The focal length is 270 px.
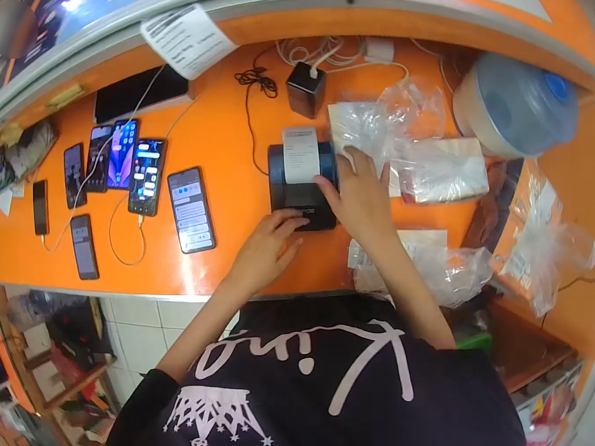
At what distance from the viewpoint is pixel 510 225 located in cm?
38.7

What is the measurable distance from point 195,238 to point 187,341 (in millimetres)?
246

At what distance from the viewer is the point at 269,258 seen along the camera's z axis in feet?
1.220

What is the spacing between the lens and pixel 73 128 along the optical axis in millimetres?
517

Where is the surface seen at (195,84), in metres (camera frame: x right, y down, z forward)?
(-0.219, -0.311, 0.514)

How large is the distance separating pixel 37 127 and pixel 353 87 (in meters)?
0.888

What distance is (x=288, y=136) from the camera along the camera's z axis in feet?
1.486

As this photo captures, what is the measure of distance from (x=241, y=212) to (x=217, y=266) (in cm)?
12.6

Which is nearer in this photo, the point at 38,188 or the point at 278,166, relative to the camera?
the point at 278,166

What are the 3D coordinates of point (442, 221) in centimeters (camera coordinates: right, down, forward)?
(32.8, -0.1, 54.8)

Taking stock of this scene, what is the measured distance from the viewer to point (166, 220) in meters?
0.537

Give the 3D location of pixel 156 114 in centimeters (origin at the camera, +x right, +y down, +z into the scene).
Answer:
(-45.6, -36.1, 75.4)

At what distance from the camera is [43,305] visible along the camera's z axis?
3.057 ft

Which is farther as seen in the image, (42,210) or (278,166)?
(42,210)

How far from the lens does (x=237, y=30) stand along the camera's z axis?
194 millimetres

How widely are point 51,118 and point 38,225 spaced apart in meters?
0.339

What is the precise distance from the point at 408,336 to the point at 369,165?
0.237 meters

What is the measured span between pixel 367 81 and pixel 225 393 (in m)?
0.585

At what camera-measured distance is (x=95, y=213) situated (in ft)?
1.790

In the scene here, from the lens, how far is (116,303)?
1.352 meters
